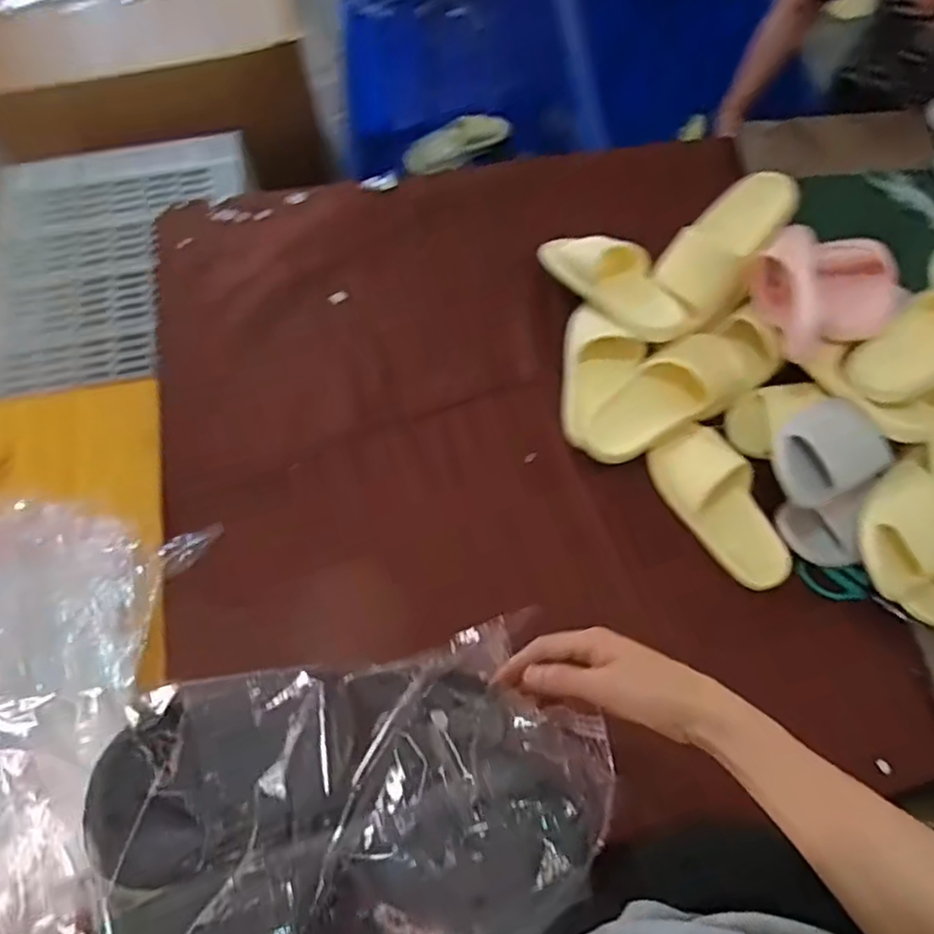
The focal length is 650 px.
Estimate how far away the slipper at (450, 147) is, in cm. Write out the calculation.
Edges: (402, 157), (512, 128)
True span parallel to the image plane: about 30.1 cm
Apparent span = sqrt((512 - 402)^2 + (157 - 128)^2) = 114 px
Distance from the camera = focal length * true span / apparent span = 650 * 30.1 / 114 = 171.6 cm
